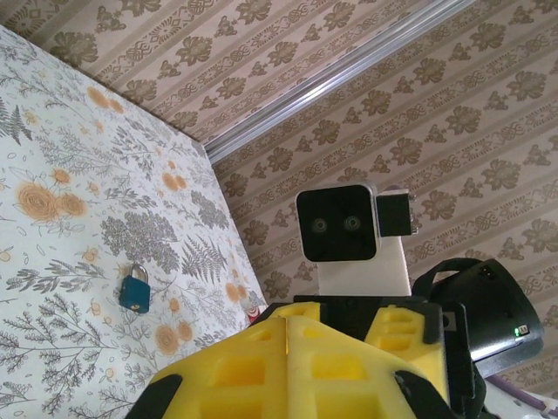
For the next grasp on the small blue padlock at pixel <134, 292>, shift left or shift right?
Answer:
In this image, the small blue padlock at pixel <134, 292> sits on the gripper's left.
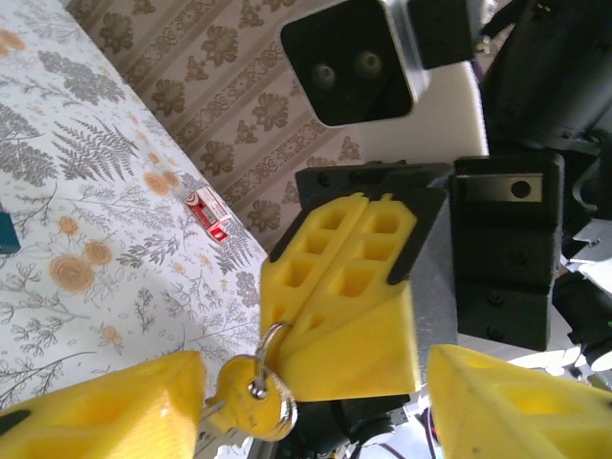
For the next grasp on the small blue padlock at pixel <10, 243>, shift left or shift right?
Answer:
In this image, the small blue padlock at pixel <10, 243> sits on the gripper's left.
